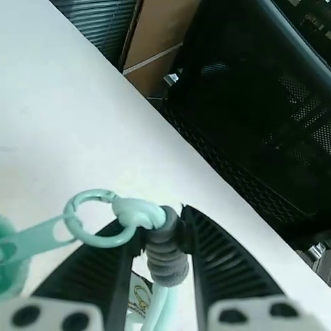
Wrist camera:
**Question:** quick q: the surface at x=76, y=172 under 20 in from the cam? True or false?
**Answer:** true

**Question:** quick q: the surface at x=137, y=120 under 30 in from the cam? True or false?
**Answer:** true

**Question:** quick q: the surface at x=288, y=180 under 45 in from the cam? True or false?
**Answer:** true

